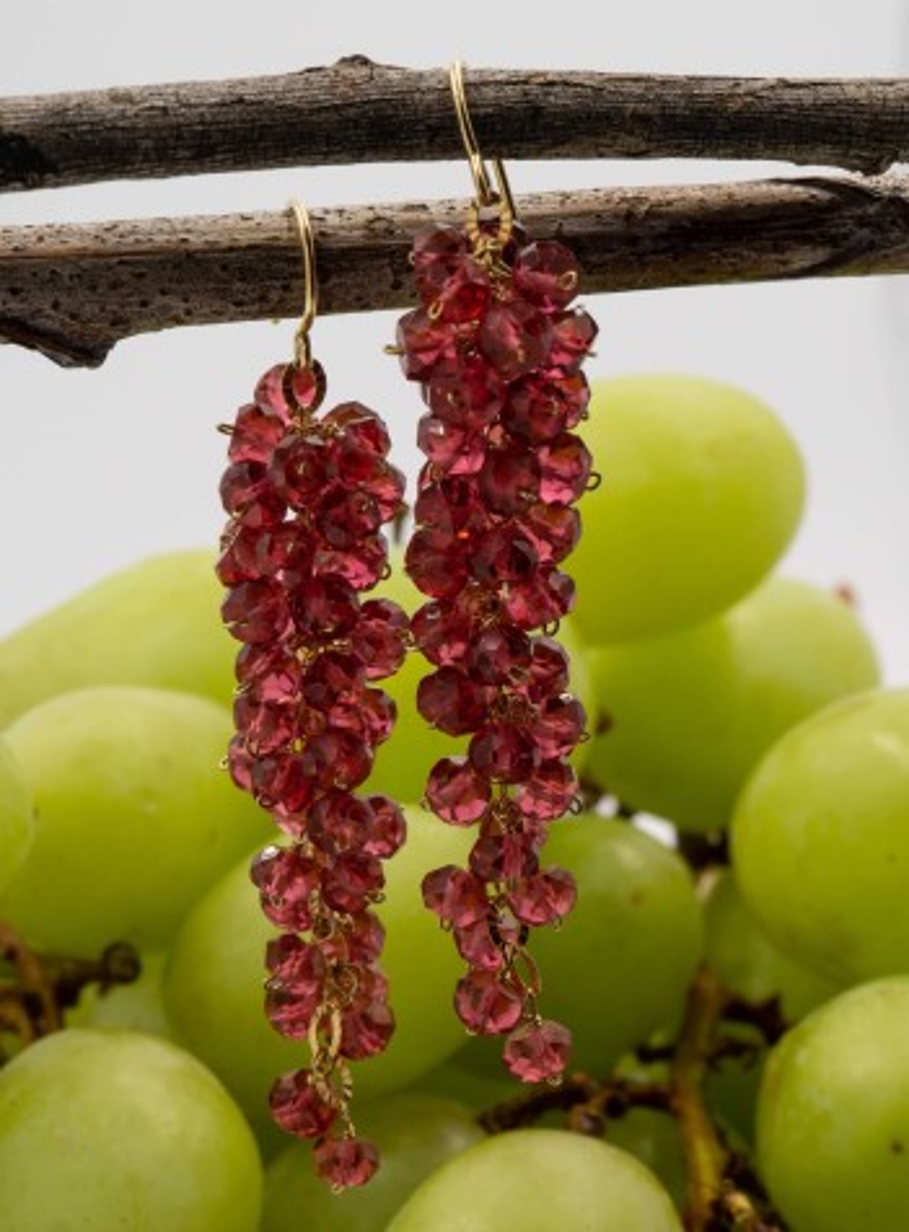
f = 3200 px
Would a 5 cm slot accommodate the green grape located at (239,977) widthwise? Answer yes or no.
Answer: yes
